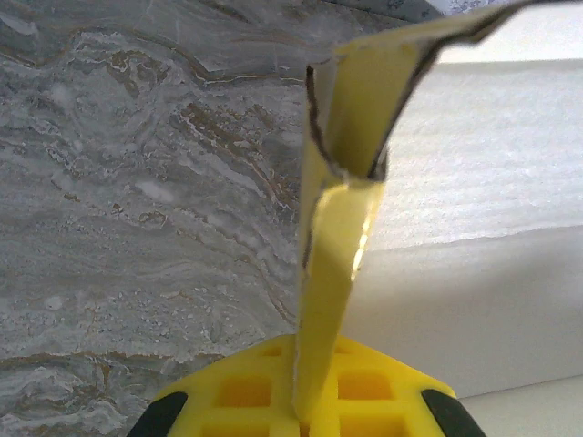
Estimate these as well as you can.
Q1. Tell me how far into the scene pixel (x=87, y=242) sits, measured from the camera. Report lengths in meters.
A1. 0.281

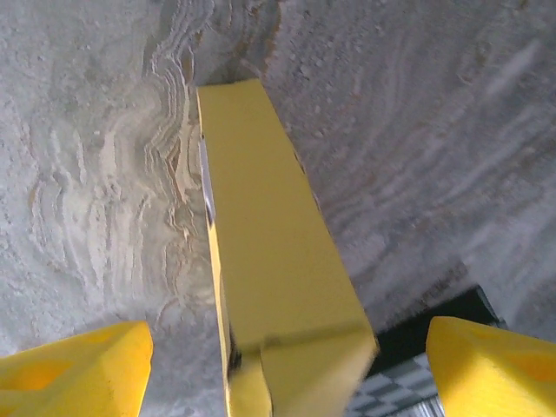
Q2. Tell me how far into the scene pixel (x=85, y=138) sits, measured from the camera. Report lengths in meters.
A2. 0.169

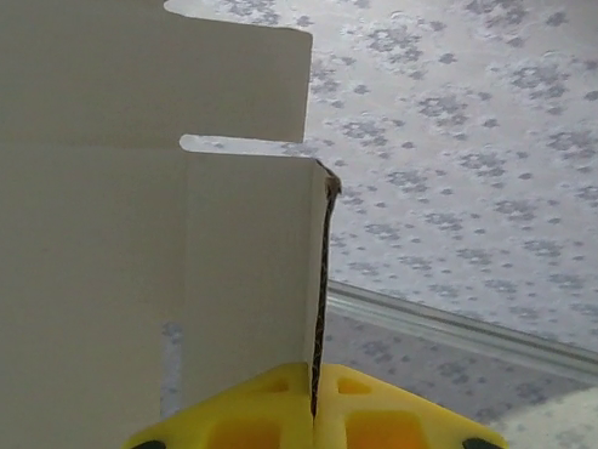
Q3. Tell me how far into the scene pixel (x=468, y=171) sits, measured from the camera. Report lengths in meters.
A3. 0.519

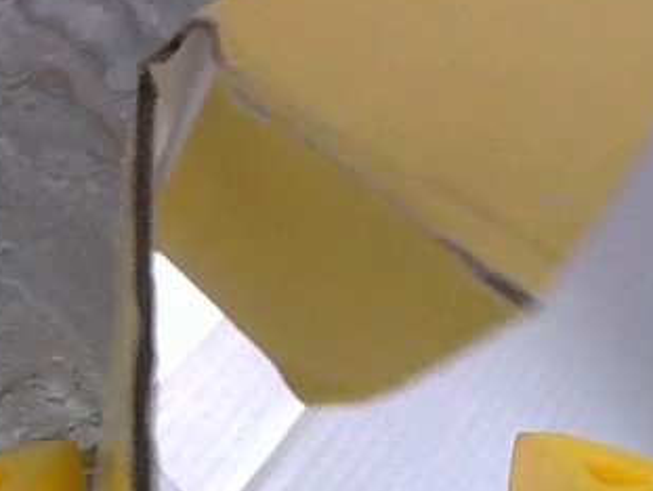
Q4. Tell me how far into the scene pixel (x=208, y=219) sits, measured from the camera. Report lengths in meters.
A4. 0.066

